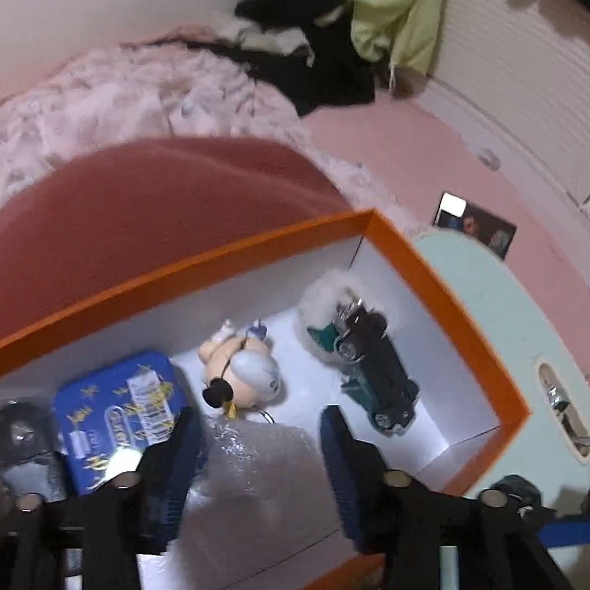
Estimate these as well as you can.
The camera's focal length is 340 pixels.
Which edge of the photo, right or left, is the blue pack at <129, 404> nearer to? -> left
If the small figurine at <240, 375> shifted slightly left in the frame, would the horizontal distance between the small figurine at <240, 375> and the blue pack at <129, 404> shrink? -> yes
